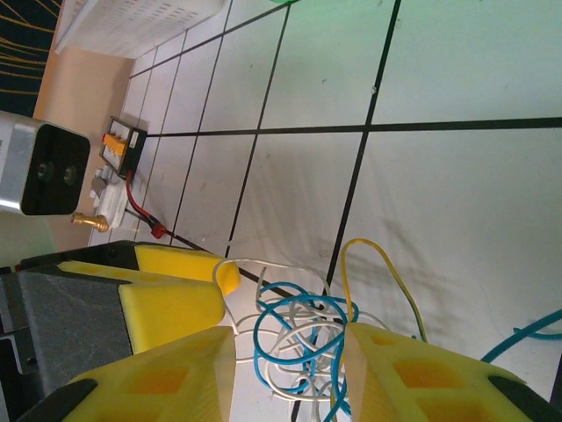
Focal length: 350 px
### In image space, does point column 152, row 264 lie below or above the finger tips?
above

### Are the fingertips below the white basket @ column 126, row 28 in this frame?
yes

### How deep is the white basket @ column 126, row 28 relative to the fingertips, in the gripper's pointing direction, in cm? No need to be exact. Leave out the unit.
37

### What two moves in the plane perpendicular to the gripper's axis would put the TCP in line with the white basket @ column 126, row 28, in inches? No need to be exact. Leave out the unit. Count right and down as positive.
-7, -3

